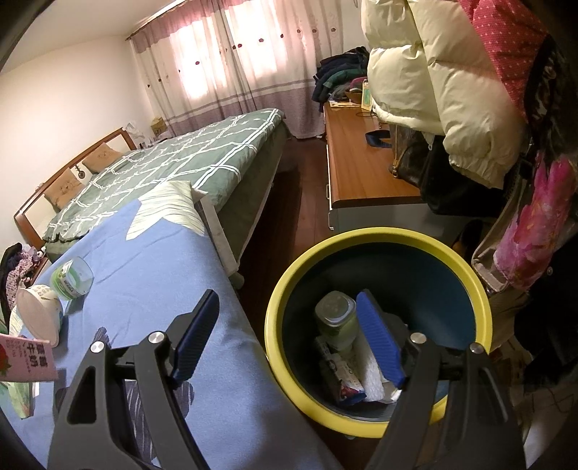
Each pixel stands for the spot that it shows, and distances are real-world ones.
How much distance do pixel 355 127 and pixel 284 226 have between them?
2.875 ft

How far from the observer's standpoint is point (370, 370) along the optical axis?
0.876ft

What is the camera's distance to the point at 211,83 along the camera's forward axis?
7.641 ft

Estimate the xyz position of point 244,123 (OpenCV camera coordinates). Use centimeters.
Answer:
(-33.6, -89.7, 157.3)

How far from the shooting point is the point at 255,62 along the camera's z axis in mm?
2110

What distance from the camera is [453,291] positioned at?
0.200 meters

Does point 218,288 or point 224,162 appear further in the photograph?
point 224,162

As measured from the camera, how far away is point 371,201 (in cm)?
53.0

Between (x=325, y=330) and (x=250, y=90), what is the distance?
292.9cm

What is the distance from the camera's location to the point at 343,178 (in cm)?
62.5

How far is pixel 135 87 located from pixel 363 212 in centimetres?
370.9

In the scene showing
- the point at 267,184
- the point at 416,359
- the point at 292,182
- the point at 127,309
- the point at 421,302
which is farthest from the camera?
the point at 292,182

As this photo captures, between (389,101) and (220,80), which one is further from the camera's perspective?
(220,80)

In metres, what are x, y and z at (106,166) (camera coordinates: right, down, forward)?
(-2.059, -0.806, 1.819)

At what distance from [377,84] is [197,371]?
40.3 cm

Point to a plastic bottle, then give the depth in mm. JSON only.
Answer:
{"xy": [335, 321], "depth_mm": 260}

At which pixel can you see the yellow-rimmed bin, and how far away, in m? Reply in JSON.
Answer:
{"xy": [433, 295], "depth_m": 0.237}

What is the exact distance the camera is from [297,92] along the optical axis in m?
2.283

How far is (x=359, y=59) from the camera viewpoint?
62.96 inches
